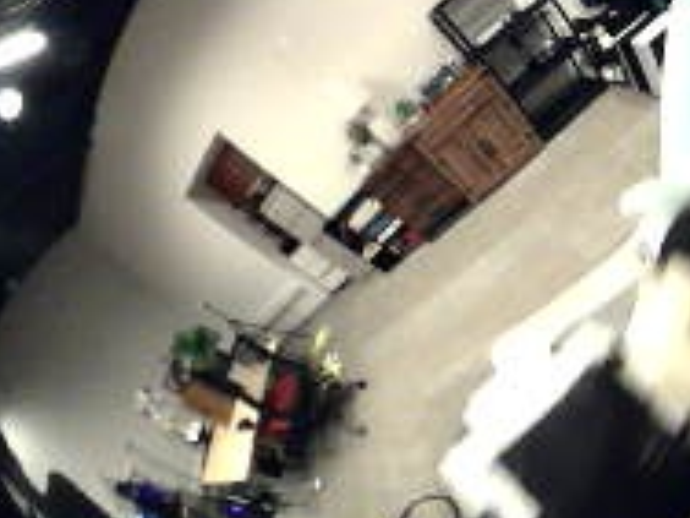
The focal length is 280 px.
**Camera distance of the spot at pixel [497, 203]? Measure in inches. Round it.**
around 79in

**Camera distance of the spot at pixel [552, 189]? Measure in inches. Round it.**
around 60in

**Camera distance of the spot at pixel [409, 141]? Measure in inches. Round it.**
around 80in

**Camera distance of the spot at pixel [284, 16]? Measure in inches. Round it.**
around 72in

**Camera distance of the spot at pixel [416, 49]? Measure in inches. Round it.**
around 72in

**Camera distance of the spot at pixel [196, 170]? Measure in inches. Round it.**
around 112in

